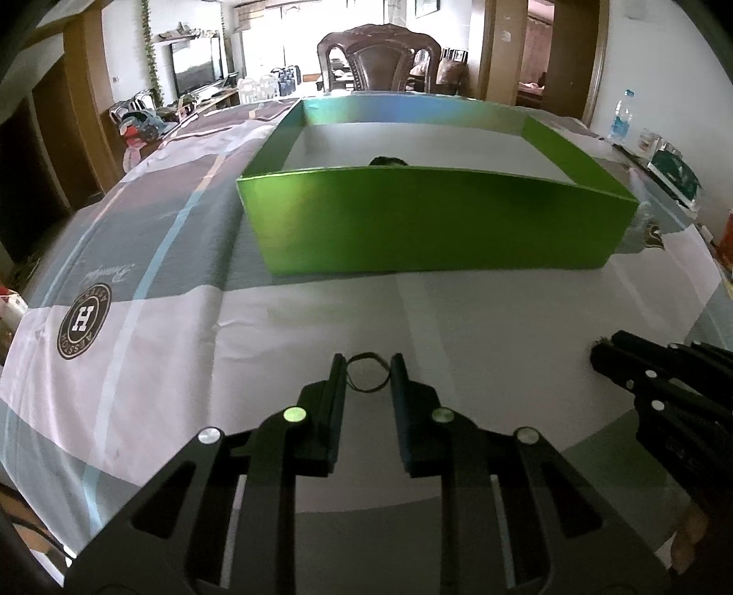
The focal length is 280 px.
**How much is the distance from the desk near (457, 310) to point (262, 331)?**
11.5cm.

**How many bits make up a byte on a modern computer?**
Eight

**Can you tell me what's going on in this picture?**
A black gripper holds a small dark ring over a cloth-covered table in a home, with an open box behind it and another black gripper at the right.

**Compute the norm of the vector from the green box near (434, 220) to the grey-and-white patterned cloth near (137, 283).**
23.3cm.

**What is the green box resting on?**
A cloth-covered table

